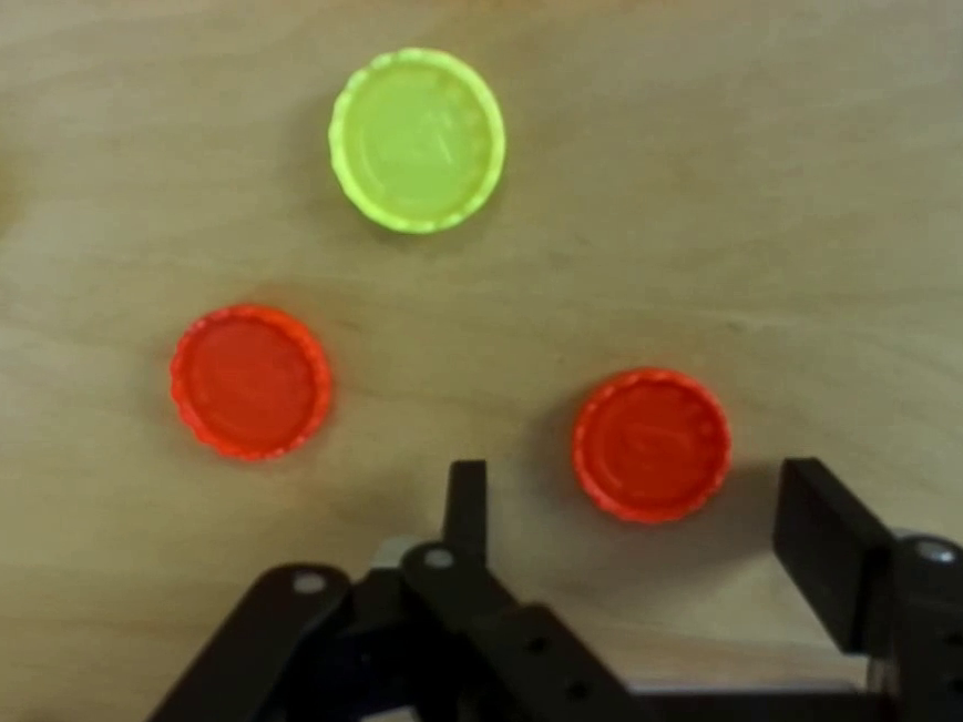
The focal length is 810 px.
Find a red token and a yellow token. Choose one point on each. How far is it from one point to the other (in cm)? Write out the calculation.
Red token: at (653, 445), depth ≈ 16.6 cm
Yellow token: at (417, 140), depth ≈ 15.2 cm
Offset across the image ≈ 7.4 cm
Depth offset = 16.6 - 15.2 = 1.4 cm
Distance = sqrt(offset across the image^2 + depth offset^2) = sqrt(7.4^2 + 1.4^2) = 7.5 cm
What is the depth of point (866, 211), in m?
0.155
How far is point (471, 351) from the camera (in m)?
0.166
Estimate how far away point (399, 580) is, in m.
0.122
